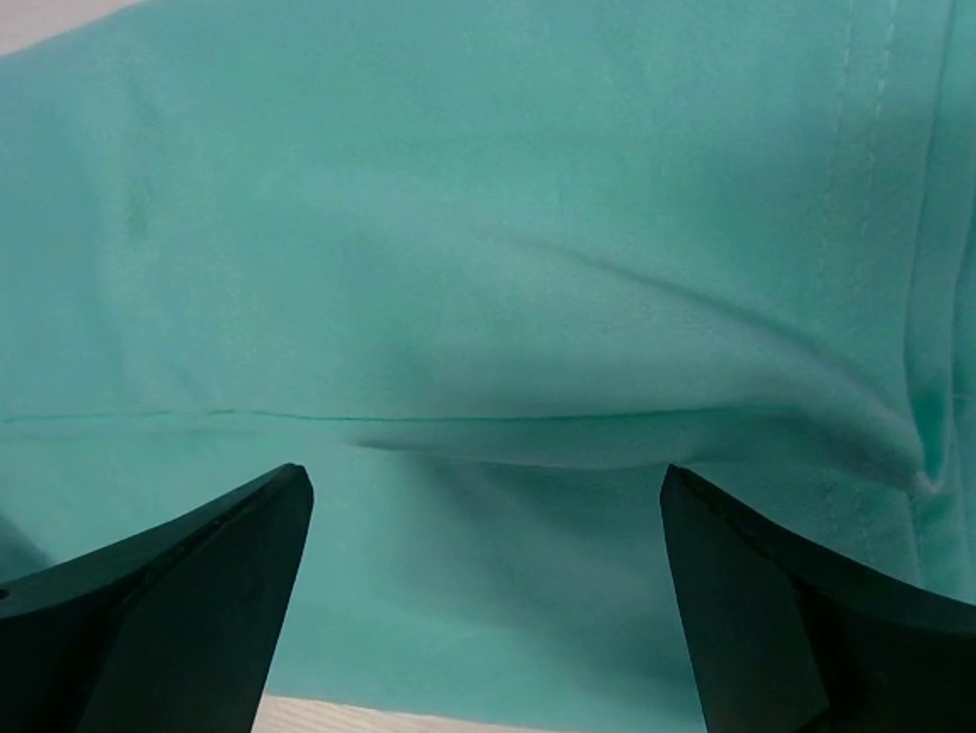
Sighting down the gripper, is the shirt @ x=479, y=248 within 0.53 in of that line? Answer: no
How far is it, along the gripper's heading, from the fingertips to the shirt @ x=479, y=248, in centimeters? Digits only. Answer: 4.6
